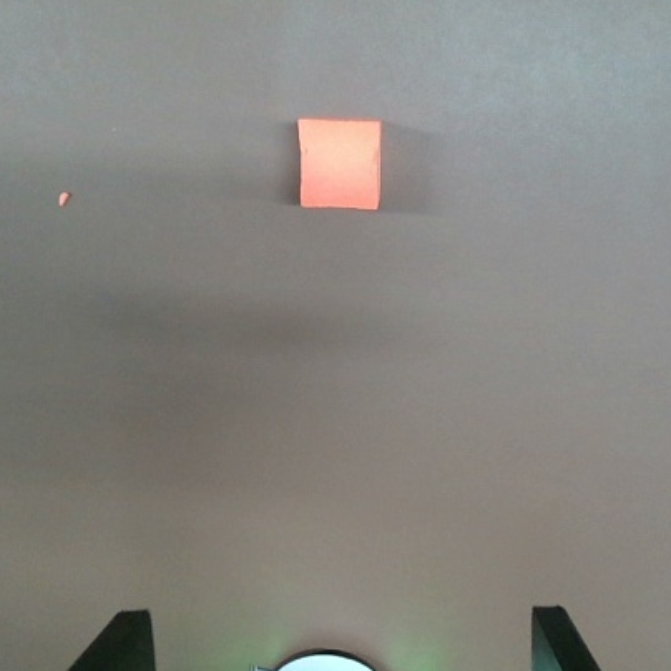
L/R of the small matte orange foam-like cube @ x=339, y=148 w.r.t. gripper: Left
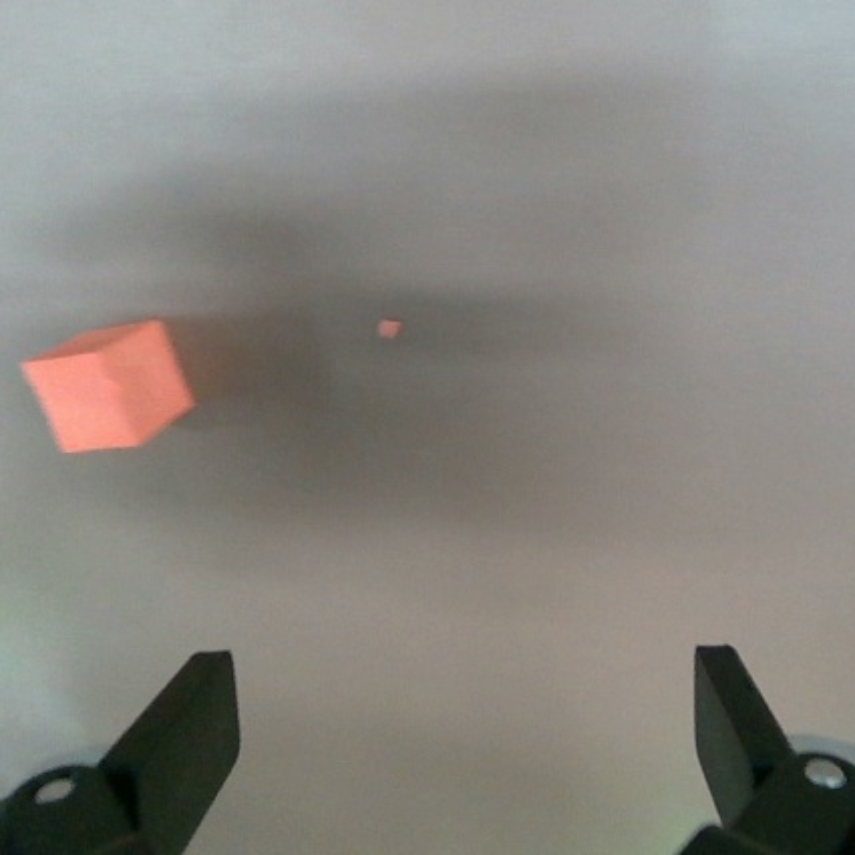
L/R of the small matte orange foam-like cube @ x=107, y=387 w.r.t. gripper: Left
